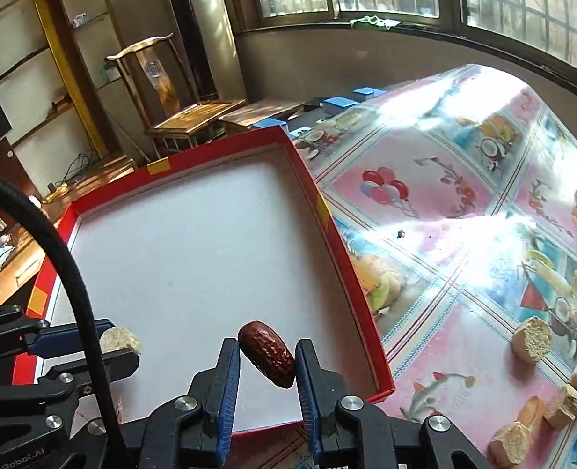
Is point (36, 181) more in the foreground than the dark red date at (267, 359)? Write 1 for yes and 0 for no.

0

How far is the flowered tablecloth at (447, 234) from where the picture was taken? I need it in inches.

Its depth is about 8.8 in.

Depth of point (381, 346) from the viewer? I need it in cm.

12.2 cm or so.

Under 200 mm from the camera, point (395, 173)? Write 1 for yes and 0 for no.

0

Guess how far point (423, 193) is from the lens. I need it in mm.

Around 251 mm.

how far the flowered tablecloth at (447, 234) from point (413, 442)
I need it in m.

I get 0.201 m.

